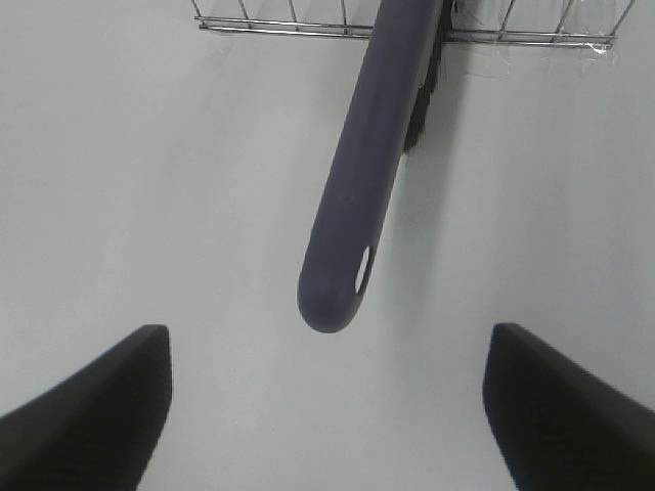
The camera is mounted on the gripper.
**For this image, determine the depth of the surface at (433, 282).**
Close to 33.2 centimeters.

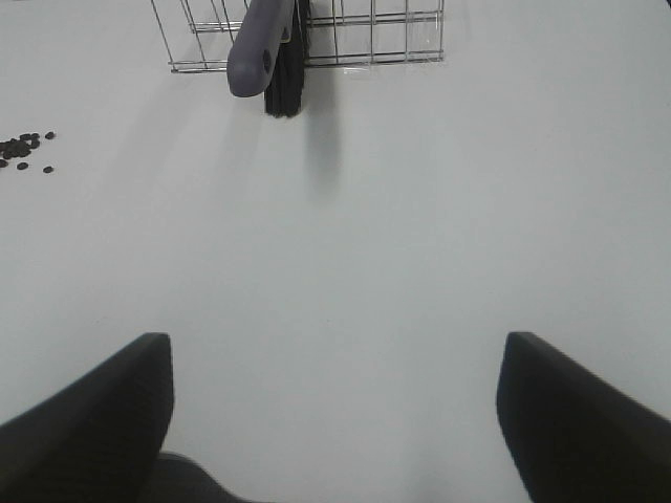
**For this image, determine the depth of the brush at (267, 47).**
Close to 36.4 centimeters.

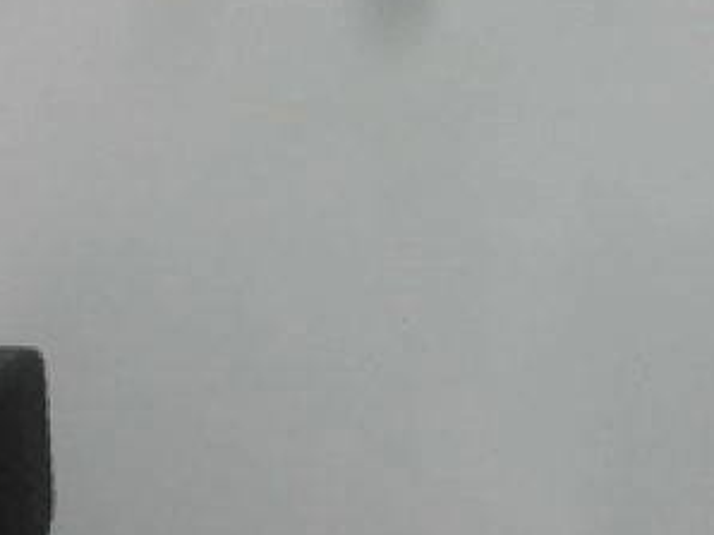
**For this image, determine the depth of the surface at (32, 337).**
Close to 39.6 centimeters.

